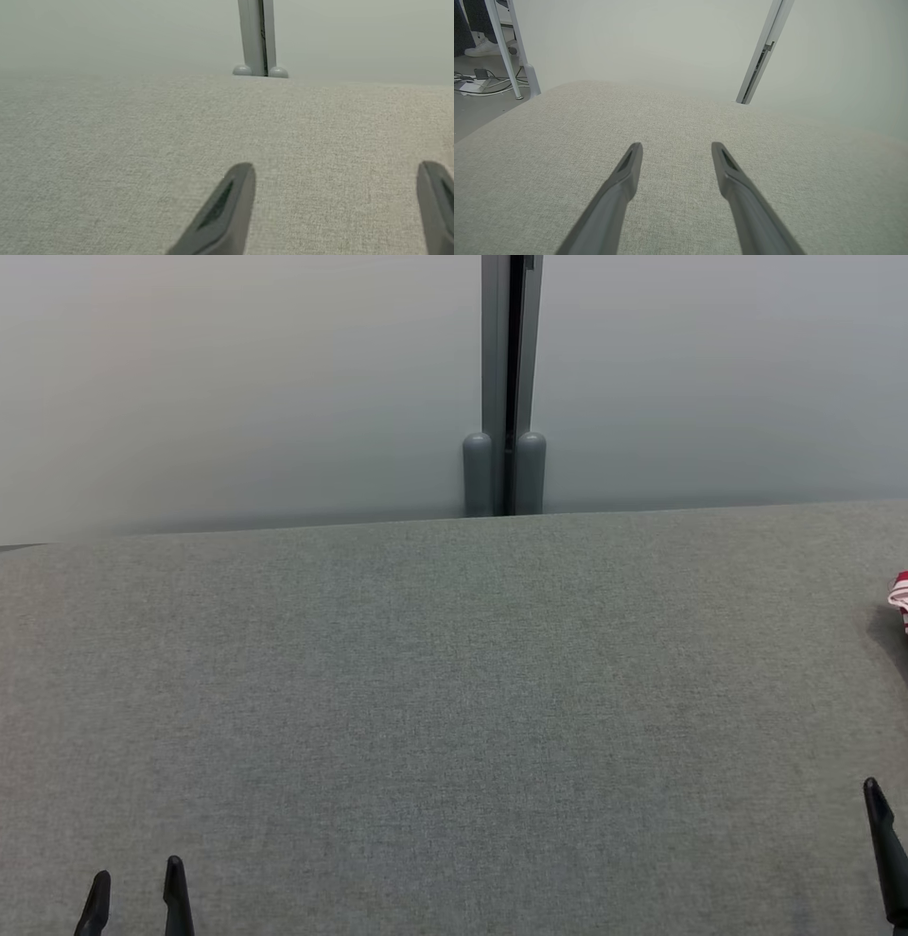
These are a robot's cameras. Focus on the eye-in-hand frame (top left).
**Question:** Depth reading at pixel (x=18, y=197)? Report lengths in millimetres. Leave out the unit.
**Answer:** 312

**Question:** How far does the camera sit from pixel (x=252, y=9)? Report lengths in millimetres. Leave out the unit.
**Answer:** 744

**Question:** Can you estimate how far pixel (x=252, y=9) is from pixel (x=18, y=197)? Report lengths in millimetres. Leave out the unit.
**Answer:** 537

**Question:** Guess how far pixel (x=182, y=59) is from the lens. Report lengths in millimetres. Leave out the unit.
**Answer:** 840

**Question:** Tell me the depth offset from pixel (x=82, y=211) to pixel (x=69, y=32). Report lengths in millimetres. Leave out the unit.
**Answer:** 582

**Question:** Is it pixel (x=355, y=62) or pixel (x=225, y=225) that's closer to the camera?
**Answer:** pixel (x=225, y=225)

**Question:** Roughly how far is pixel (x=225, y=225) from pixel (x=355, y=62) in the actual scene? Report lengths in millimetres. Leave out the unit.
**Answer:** 710

